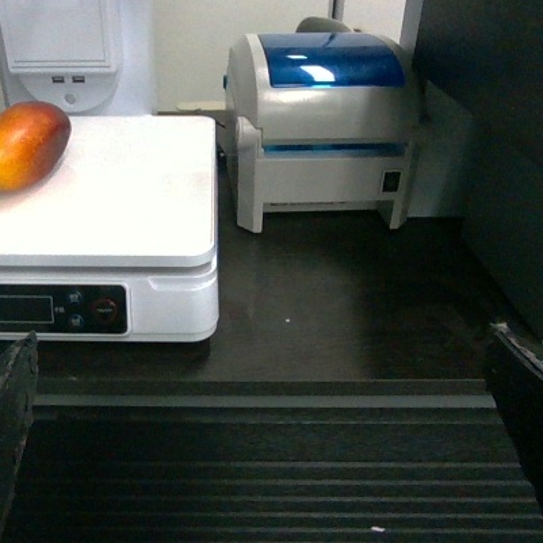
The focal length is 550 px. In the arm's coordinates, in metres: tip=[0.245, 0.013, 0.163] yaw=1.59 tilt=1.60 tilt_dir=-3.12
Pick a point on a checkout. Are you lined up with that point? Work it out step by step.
Checkout: at (275, 463)
Where the gripper would land if lowered straight down: below the picture
Error right in the picture ≈ 0.040 m
Error up in the picture ≈ 0.205 m
Picture right, in the arm's axes = (cos(yaw), sin(yaw)) = (cos(1.59), sin(1.59)) = (-0.019, 1.000)
Picture up, in the arm's axes = (-sin(yaw), cos(yaw)) = (-1.000, -0.019)
Move = error right * picture right + error up * picture up = 0.040 * (-0.019, 1.000) + 0.205 * (-1.000, -0.019) = (-0.206, 0.036) m
Goal = tip + move = (0.245, 0.013) + (-0.206, 0.036) = (0.039, 0.049) m
Length of the move = sqrt((-0.206)^2 + 0.036^2) = 0.209 m
Lined up (within 0.02 m)? 0.209 >= 0.02, so no
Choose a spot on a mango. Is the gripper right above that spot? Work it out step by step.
Mango: at (15, 145)
Where the gripper would land if lowered straight down: below the picture
Error right in the picture ≈ -0.161 m
Error up in the picture ≈ 0.319 m
Picture right, in the arm's axes = (cos(yaw), sin(yaw)) = (cos(1.59), sin(1.59)) = (-0.019, 1.000)
Picture up, in the arm's axes = (-sin(yaw), cos(yaw)) = (-1.000, -0.019)
Move = error right * picture right + error up * picture up = -0.161 * (-0.019, 1.000) + 0.319 * (-1.000, -0.019) = (-0.316, -0.167) m
Goal = tip + move = (0.245, 0.013) + (-0.316, -0.167) = (-0.071, -0.154) m
Length of the move = sqrt((-0.316)^2 + (-0.167)^2) = 0.357 m
Lined up (within 0.02 m)? 0.357 >= 0.02, so no
